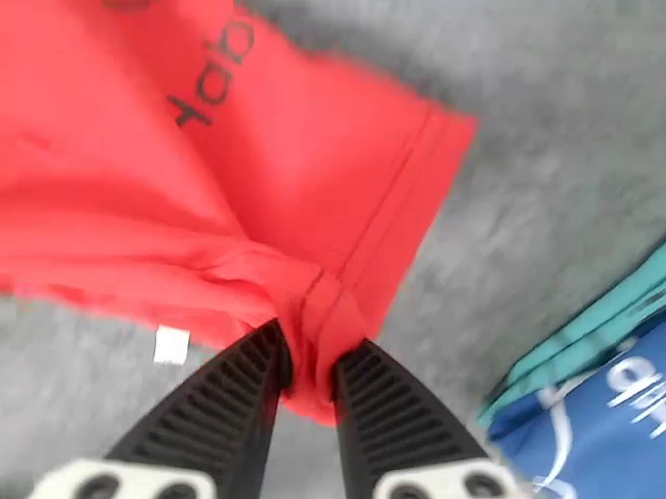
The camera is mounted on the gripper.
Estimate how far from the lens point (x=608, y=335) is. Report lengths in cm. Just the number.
20.1
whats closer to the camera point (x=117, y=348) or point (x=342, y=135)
point (x=342, y=135)
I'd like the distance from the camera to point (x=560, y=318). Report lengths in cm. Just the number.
21.8
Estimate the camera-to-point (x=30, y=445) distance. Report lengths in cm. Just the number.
25.8
